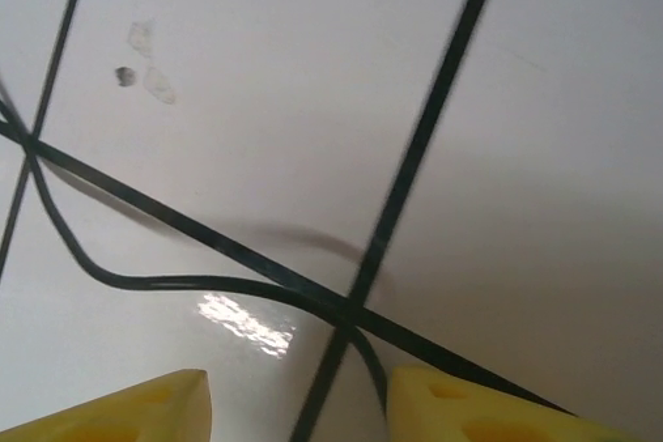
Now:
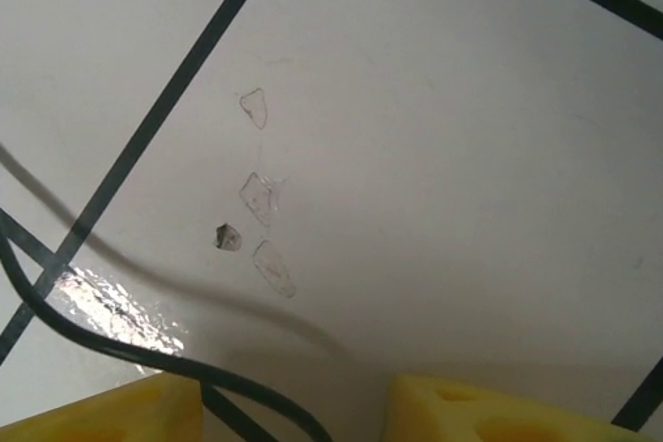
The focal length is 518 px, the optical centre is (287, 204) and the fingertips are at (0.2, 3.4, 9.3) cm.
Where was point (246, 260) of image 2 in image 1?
[140, 88]
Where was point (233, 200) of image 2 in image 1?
[124, 47]
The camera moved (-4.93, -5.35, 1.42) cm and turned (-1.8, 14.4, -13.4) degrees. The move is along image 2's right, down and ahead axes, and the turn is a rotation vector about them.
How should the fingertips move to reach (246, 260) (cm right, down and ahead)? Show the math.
Same point in image 1: (140, 88)
Lens distortion: small
With the camera's turn undone = (140, 88) rotated by (1.8, -14.4, 13.4) degrees = (23, 7)
Disparity in y = 7 − 260 = -253 px
Pixels from centre = 7 − 204 = -197 px
Depth = (focal length × move down − pixels from centre × move ahead) / disparity = (518 × (-5.35) − (-197) × 1.42) / (-253) = (-2771.3 − (-279.74)) / (-253) = -2491.56 / (-253) = 9.8 cm
Right of the camera = (x − centre x) × depth / focal length = (246 − 287) × 9.8 / 518 = -0.8 cm
Down from the camera = (y − centre y) × depth / focal length = (260 − 204) × 9.8 / 518 = 1.1 cm
Offset = (right, down, depth) − fingertips = (-0.8, 1.1, 9.8) − (0.2, 3.4, 9.3) = (-1.0, -2.3, 0.5) cm
Between the fingers? no
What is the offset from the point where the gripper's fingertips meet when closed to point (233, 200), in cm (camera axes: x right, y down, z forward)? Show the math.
Same point in image 1: (124, 47)
Lens distortion: small
With the camera's turn undone = (124, 47) rotated by (1.8, -14.4, 13.4) degrees = (14, -44)
Disparity in y = -44 − 200 = -244 px
Pixels from centre = -44 − 204 = -248 px
Depth = (focal length × move down − pixels from centre × move ahead) / disparity = (518 × (-5.35) − (-248) × 1.42) / (-244) = (-2771.3 − (-352.16)) / (-244) = -2419.14 / (-244) = 9.9 cm
Right of the camera = (x − centre x) × depth / focal length = (233 − 287) × 9.9 / 518 = -1.0 cm
Down from the camera = (y − centre y) × depth / focal length = (200 − 204) × 9.9 / 518 = -0.1 cm
Offset = (right, down, depth) − fingertips = (-1.0, -0.1, 9.9) − (0.2, 3.4, 9.3) = (-1.2, -3.5, 0.6) cm
Between the fingers? no
